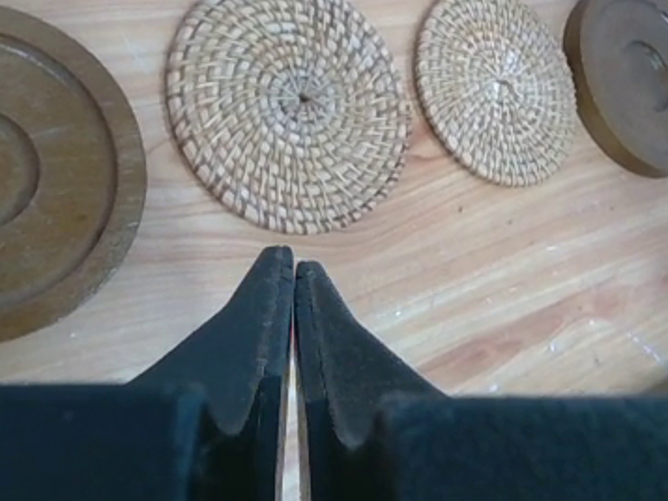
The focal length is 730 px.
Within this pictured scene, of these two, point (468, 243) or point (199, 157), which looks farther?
point (468, 243)

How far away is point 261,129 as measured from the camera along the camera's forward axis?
0.276 m

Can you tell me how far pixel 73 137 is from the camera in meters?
0.235

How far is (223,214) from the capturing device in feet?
0.881

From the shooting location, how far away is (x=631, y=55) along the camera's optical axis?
39.1 cm

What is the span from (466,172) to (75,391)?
307 millimetres

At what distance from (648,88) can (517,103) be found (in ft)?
0.316

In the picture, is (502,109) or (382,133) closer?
(382,133)

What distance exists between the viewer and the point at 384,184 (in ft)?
0.986

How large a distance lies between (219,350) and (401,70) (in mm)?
249

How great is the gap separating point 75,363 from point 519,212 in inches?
8.16

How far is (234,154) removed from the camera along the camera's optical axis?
269 mm

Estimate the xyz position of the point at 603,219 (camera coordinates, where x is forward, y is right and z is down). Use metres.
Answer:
(0.371, 0.134, -0.016)

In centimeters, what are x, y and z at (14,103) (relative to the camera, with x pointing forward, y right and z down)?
(22.7, -10.4, -4.7)

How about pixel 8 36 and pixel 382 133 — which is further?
pixel 382 133

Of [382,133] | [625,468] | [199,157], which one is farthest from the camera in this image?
[382,133]

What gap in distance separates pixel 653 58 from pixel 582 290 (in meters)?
0.143

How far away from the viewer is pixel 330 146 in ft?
0.951

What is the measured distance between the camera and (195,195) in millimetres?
264

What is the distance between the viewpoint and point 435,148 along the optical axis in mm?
323

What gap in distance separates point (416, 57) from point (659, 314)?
183 millimetres

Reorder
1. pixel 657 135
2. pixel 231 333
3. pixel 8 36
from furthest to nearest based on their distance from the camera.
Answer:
pixel 657 135 > pixel 8 36 > pixel 231 333

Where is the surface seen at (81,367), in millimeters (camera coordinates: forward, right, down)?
(236, -82, 38)
